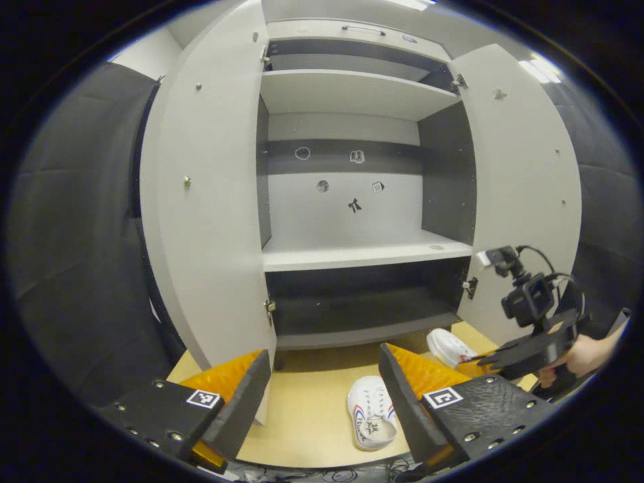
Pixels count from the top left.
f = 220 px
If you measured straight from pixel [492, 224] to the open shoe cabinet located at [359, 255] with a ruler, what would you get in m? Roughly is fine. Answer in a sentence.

Taking depth into account, pixel [492, 224] and the open shoe cabinet located at [359, 255] are 0.31 m apart.

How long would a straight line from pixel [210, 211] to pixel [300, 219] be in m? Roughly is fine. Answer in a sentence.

Pixel [300, 219] lies at a distance from pixel [210, 211] of about 0.45 m.

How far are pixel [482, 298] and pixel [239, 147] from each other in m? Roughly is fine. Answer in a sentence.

A string stretched from pixel [482, 298] to pixel [239, 147] would measure 0.57 m.

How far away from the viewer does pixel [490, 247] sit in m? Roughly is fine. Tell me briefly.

Pixel [490, 247] lies at roughly 0.36 m from the camera.

